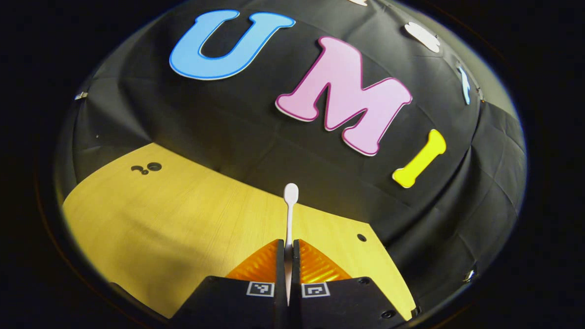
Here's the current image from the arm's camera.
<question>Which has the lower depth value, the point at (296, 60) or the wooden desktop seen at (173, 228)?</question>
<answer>Of the point at (296, 60) and the wooden desktop seen at (173, 228), the camera is closer to the wooden desktop seen at (173, 228).</answer>
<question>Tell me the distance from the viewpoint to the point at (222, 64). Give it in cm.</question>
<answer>In camera coordinates, the point at (222, 64) has a depth of 29.6 cm.</answer>
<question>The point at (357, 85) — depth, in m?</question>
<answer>The point at (357, 85) sits 0.347 m from the camera.</answer>
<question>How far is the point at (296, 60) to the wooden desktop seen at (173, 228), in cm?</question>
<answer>The straight-line distance between the point at (296, 60) and the wooden desktop seen at (173, 228) is 53.2 cm.</answer>
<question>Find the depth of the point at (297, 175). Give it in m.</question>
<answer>Seen from the camera, the point at (297, 175) lies at a depth of 0.499 m.</answer>
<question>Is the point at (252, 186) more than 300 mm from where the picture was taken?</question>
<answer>Yes.</answer>
